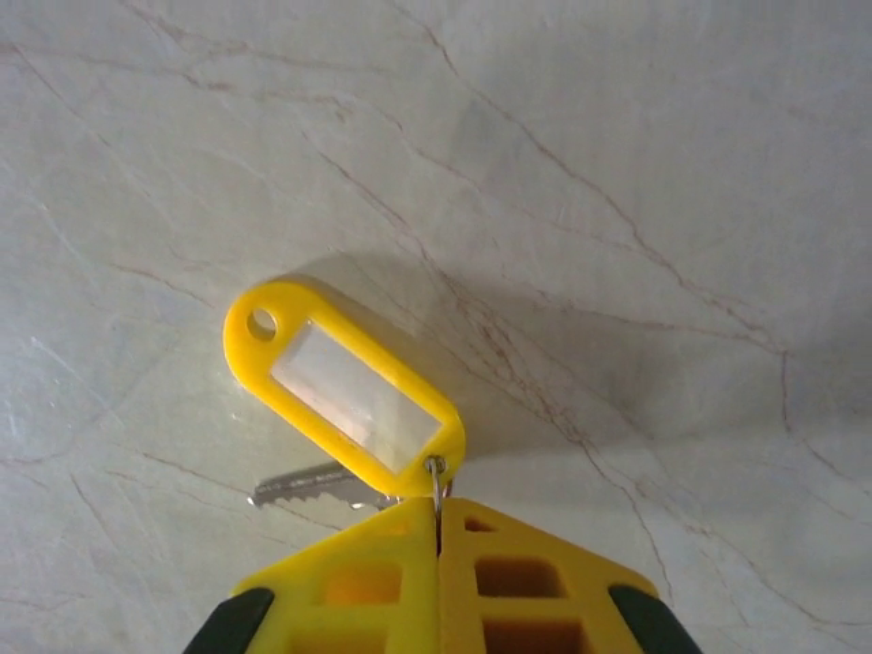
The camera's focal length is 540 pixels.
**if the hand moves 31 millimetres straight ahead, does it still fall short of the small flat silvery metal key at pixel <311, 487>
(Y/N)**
N

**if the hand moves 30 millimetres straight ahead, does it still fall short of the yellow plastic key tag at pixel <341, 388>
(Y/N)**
N

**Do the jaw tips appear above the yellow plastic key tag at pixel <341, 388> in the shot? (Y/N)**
N

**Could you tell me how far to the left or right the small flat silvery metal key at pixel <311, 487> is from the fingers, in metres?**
left 0.025

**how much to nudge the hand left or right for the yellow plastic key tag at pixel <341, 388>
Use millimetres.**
left 18

